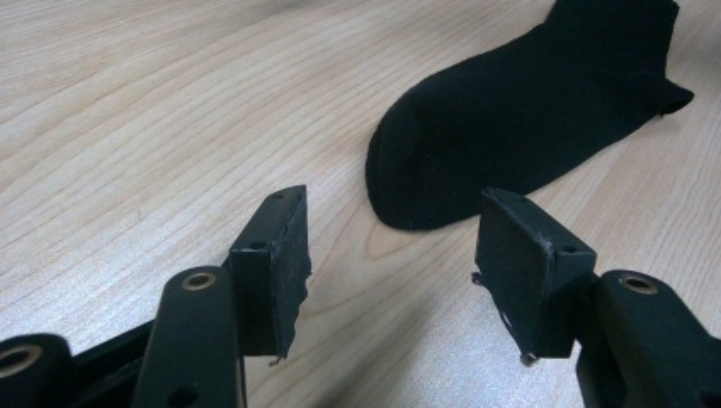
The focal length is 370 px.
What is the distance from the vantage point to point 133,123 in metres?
0.141

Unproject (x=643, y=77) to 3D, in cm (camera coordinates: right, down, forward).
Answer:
(15.0, -6.7, 19.4)

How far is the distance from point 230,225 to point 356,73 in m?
0.097

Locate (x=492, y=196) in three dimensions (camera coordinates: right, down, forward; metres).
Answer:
(0.034, -0.002, 0.094)

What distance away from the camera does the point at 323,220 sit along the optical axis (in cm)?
13.2

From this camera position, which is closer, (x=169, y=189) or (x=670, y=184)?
(x=169, y=189)

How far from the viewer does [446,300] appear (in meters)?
0.123

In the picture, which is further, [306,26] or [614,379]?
[306,26]

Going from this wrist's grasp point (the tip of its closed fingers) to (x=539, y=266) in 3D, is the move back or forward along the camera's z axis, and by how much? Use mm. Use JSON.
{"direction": "back", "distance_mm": 41}

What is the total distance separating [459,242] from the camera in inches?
5.34

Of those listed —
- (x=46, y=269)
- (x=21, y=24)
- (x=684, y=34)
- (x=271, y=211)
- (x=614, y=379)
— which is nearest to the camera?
(x=614, y=379)

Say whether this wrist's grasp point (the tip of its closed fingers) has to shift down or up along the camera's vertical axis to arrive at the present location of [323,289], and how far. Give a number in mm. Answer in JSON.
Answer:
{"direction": "down", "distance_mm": 20}

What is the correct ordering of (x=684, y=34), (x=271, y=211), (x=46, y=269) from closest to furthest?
(x=271, y=211) < (x=46, y=269) < (x=684, y=34)

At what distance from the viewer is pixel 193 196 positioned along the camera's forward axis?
129mm

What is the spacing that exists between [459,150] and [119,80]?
144mm

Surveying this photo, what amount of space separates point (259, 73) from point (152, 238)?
88mm

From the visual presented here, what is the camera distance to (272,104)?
0.518 feet

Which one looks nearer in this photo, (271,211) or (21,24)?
(271,211)

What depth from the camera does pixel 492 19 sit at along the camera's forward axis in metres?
0.224

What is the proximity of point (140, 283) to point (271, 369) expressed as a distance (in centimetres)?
4.8

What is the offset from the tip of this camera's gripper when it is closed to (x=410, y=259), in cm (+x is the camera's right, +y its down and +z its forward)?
(0.8, 1.2, 1.5)

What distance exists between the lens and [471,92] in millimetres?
166

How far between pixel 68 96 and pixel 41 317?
88 mm

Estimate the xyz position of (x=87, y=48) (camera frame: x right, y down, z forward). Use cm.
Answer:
(-11.8, -6.7, 15.8)

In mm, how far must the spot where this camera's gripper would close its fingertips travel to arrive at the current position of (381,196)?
26

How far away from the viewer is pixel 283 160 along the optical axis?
0.143 metres

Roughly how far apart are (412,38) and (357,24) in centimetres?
3.0
